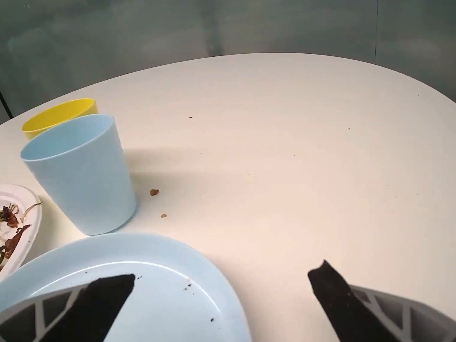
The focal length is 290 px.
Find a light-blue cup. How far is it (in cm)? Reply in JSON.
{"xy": [76, 161], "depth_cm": 19.5}
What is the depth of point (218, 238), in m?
0.221
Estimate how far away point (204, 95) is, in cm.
49.9
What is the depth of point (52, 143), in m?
0.241
